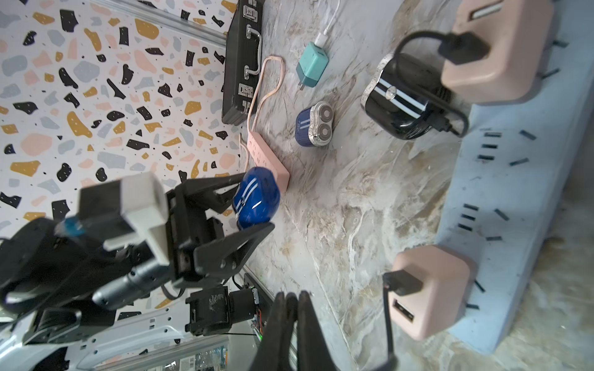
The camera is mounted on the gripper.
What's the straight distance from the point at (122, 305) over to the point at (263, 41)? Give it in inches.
23.8

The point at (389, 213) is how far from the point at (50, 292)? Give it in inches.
12.2

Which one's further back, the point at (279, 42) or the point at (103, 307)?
point at (279, 42)

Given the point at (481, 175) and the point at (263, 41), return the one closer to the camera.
point at (481, 175)

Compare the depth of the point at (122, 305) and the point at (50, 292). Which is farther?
point at (122, 305)

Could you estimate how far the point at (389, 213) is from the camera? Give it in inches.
8.3

